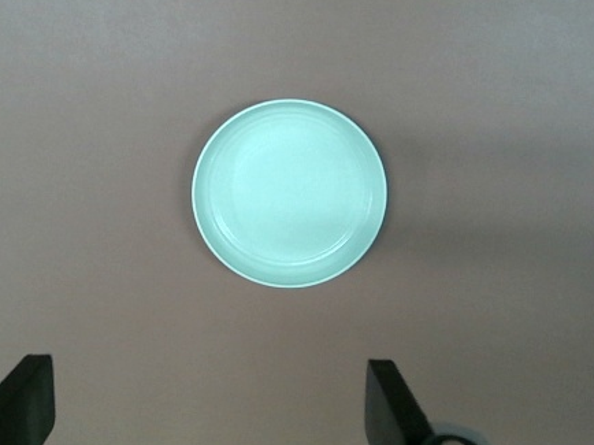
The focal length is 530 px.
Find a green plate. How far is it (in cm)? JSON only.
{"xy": [290, 178], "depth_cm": 56.1}
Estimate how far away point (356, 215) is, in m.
0.561
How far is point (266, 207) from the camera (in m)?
0.568
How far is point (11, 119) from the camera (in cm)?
56.6
